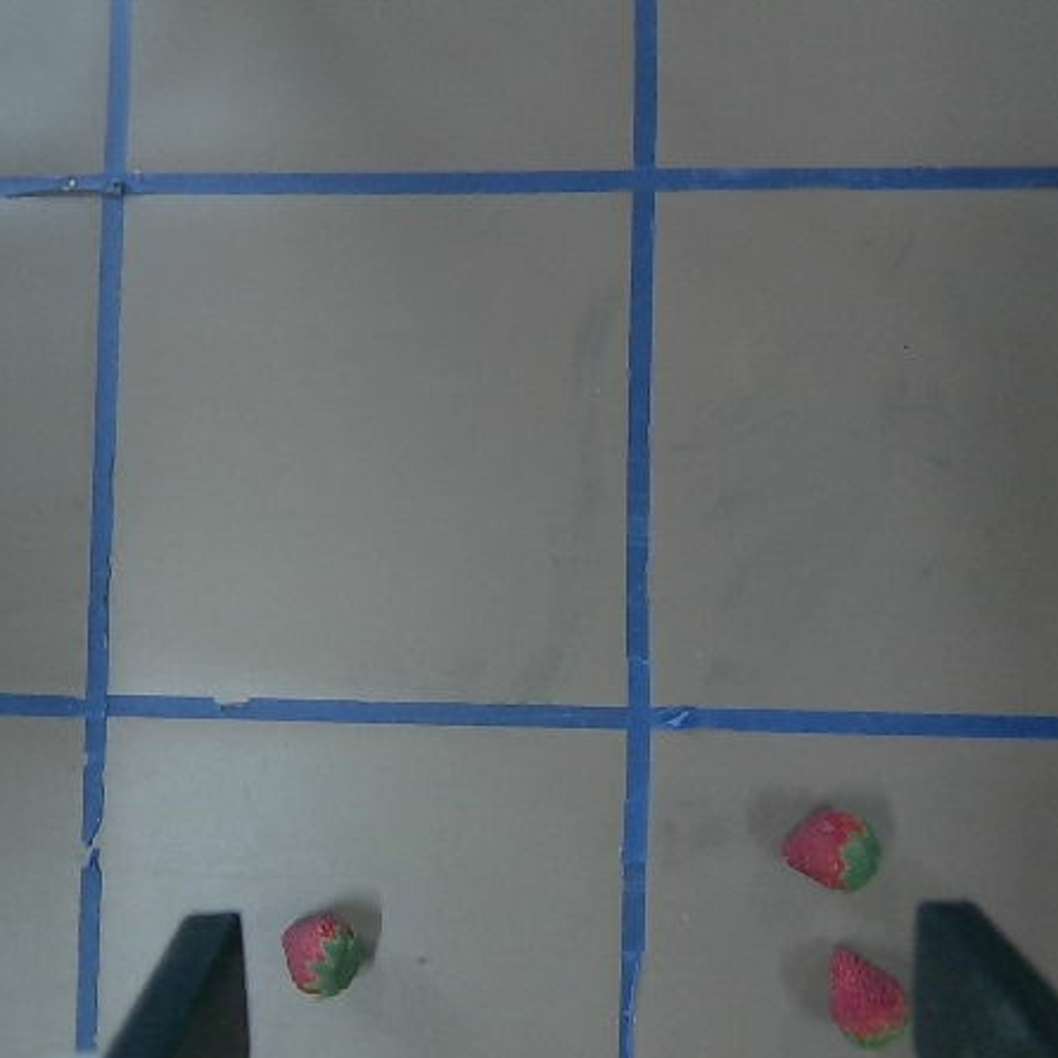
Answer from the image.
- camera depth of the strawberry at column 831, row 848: 45cm.
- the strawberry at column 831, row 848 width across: 4cm.
